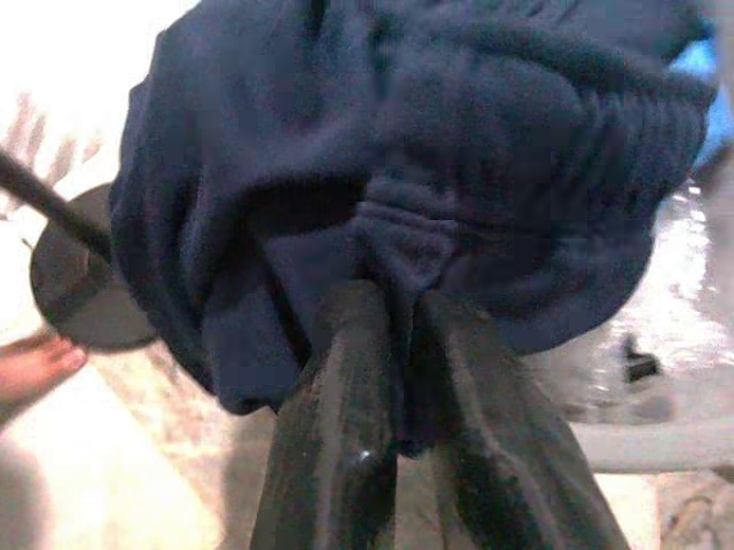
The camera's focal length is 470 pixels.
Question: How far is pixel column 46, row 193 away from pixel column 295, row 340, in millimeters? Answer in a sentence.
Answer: Going straight from pixel column 46, row 193 to pixel column 295, row 340 covers 612 mm.

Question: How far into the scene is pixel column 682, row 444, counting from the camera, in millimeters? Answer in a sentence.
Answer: Pixel column 682, row 444 lies at roughly 145 mm from the camera.

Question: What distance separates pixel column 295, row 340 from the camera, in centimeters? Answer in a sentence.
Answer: Relative to the camera, pixel column 295, row 340 sits at a depth of 11.5 cm.

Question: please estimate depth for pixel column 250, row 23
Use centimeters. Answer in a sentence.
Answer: From where the picture was taken, pixel column 250, row 23 is about 10.7 cm away.

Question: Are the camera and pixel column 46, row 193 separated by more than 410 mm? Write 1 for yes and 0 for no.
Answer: 1

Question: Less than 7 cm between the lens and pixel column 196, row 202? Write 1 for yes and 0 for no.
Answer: 0

